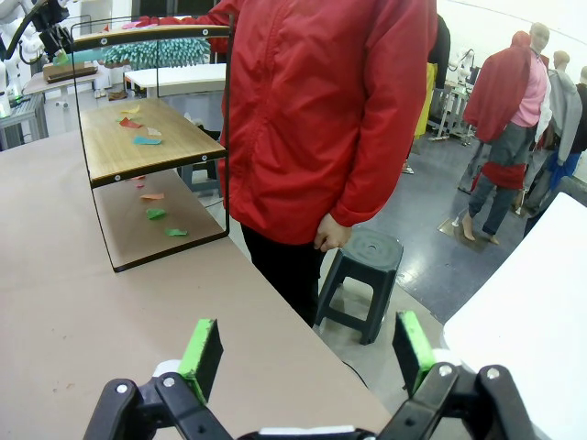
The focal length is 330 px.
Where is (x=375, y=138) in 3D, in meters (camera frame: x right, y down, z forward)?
(0.154, -0.169, 0.593)

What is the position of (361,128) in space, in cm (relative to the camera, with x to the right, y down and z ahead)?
(13.4, -19.7, 62.0)

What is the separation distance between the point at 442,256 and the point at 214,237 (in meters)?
1.848

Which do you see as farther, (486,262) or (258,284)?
(486,262)

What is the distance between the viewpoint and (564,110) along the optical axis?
1.966 meters

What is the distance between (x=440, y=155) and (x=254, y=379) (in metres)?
3.920

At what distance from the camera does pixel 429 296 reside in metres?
1.712

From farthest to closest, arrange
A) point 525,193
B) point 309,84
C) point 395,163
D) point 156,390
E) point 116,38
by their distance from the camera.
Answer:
1. point 525,193
2. point 395,163
3. point 309,84
4. point 116,38
5. point 156,390

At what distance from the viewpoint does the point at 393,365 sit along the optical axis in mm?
1296

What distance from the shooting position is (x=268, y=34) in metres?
0.571

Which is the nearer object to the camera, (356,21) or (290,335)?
(290,335)

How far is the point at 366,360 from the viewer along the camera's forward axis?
1310 millimetres

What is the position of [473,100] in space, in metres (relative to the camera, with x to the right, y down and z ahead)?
(1.204, -0.860, 1.863)

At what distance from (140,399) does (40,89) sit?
229.1 cm

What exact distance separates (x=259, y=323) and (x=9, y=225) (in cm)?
57.5

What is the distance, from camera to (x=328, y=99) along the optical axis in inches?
22.95

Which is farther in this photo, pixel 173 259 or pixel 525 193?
pixel 525 193

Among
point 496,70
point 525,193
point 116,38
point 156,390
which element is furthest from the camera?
point 525,193

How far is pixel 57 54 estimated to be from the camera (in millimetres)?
569

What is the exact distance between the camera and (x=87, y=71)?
1.797 meters

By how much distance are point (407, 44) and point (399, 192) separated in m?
2.314

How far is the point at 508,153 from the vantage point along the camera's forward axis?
1.816m

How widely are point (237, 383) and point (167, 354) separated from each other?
0.094 m
